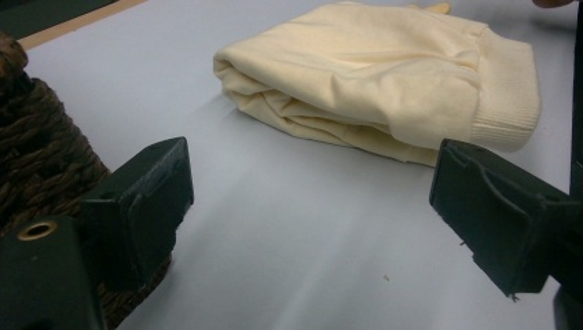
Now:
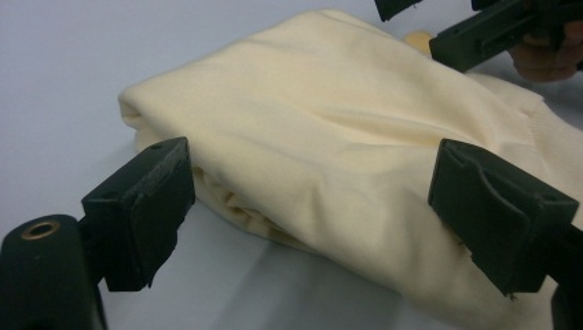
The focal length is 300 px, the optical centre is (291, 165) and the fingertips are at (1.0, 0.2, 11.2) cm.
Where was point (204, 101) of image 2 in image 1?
[265, 49]
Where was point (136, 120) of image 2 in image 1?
[223, 71]
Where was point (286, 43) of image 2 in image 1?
[313, 21]
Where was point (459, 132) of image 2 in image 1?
[428, 52]
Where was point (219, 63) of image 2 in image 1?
[271, 34]
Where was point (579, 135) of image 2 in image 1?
[511, 42]
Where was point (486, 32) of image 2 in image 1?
out of view
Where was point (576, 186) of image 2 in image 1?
[509, 72]
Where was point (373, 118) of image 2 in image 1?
[371, 53]
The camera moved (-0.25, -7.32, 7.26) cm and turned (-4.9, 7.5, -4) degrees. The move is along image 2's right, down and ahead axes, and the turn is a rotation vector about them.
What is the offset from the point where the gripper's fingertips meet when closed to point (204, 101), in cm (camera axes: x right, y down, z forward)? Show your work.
Match in image 1: (265, 49)
Lens distortion: small
With the camera's turn undone = (265, 49) rotated by (4.9, -7.5, 4) degrees = (233, 13)
Parallax in y = 13 - 101 = -88 px
Pixels from centre = 13 - 165 = -152 px
Depth = (focal length * move down - pixels from centre * move ahead) / parallax = (300 * (-7.32) - (-152) * 7.26) / (-88) = (-2196 - (-1103.52)) / (-88) = -1092.48 / (-88) = 12.4 cm
Right of the camera = (x - centre x) * depth / focal length = (204 - 291) * 12.4 / 300 = -3.6 cm
Down from the camera = (y - centre y) * depth / focal length = (101 - 165) * 12.4 / 300 = -2.6 cm
Offset = (right, down, depth) - fingertips = (-3.6, -2.6, 12.4) - (1.0, 0.2, 11.2) = (-4.6, -2.8, 1.2) cm
Between the fingers? no
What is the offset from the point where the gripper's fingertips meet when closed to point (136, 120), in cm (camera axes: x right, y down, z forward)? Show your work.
Match in image 1: (223, 71)
Lens distortion: small
With the camera's turn undone = (223, 71) rotated by (4.9, -7.5, 4) degrees = (185, 31)
Parallax in y = 31 - 120 = -89 px
Pixels from centre = 31 - 165 = -134 px
Depth = (focal length * move down - pixels from centre * move ahead) / parallax = (300 * (-7.32) - (-134) * 7.26) / (-89) = (-2196 - (-972.84)) / (-89) = -1223.16 / (-89) = 13.7 cm
Right of the camera = (x - centre x) * depth / focal length = (136 - 291) * 13.7 / 300 = -7.1 cm
Down from the camera = (y - centre y) * depth / focal length = (120 - 165) * 13.7 / 300 = -2.1 cm
Offset = (right, down, depth) - fingertips = (-7.1, -2.1, 13.7) - (1.0, 0.2, 11.2) = (-8.1, -2.3, 2.5) cm
Between the fingers? no
